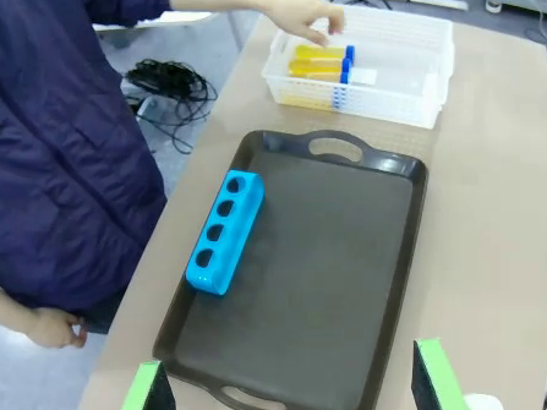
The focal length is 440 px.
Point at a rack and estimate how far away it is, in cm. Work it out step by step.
Position in the image: (224, 233)
Opposite edges: (202, 290), (251, 171)
Size in the image = √((251 − 202)² + (290 − 171)²) = 129 px
Real size ≈ 17.5 cm
Distance = focal length × real size ÷ size in the image = 440 × 17.5 ÷ 129 = 59.7 cm
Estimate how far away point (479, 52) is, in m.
0.708
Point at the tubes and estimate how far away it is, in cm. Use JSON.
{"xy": [323, 67], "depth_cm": 71.9}
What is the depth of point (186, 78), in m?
2.051
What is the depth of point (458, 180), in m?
0.608
